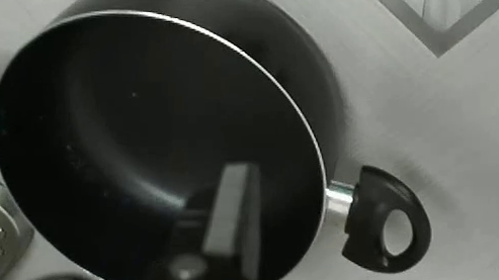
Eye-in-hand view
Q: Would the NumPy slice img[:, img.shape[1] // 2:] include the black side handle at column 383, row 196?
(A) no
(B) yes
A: (B)
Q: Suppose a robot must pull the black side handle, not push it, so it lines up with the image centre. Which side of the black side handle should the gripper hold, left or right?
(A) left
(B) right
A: (A)
